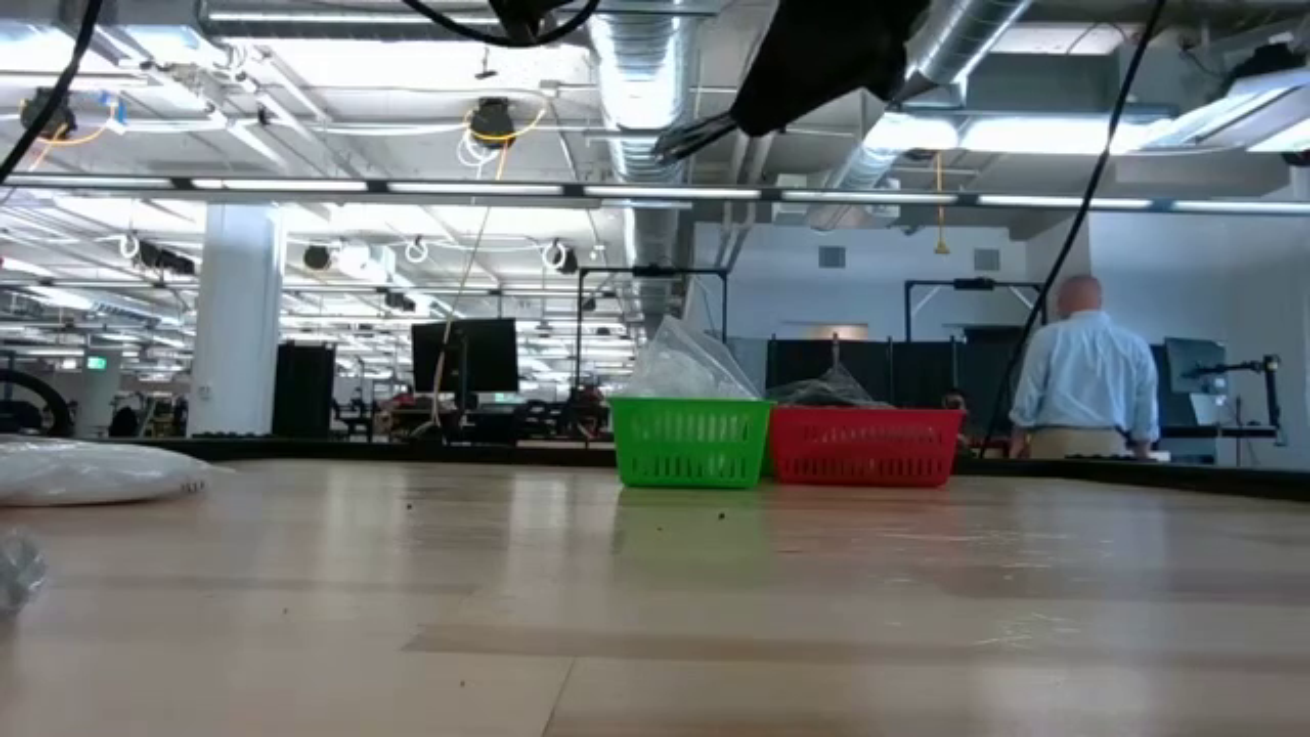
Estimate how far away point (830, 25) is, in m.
0.31
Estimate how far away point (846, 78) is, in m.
0.34
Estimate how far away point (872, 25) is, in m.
0.29
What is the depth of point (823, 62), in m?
0.31
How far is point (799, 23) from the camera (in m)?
0.31
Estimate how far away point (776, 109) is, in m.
0.33
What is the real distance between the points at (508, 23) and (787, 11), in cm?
14.4
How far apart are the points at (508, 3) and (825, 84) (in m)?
0.17
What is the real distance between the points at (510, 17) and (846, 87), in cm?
17.6
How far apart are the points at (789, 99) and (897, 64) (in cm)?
8.8
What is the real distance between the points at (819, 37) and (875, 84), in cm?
11.0
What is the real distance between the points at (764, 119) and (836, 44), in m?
0.05
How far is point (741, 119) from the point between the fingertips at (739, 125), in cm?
0.9
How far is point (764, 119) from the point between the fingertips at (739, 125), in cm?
1.3
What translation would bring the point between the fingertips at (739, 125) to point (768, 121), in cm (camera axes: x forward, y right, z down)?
-0.1, 1.5, -0.2
